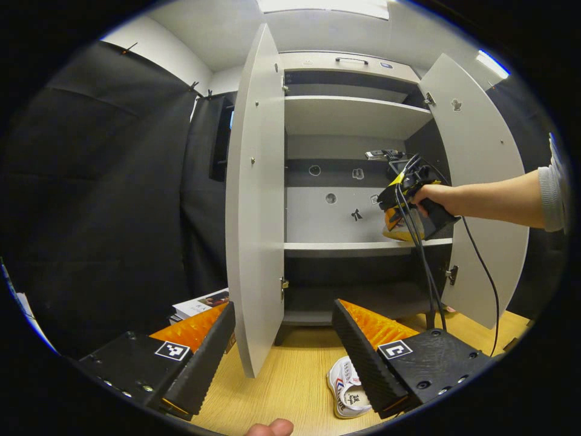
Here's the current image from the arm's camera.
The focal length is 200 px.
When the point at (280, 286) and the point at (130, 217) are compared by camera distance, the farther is the point at (130, 217).
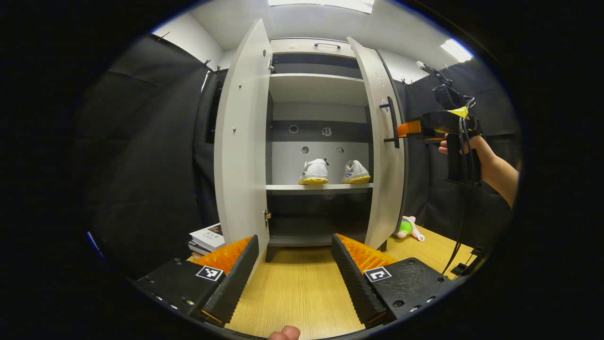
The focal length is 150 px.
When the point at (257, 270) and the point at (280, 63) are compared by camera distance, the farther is the point at (280, 63).
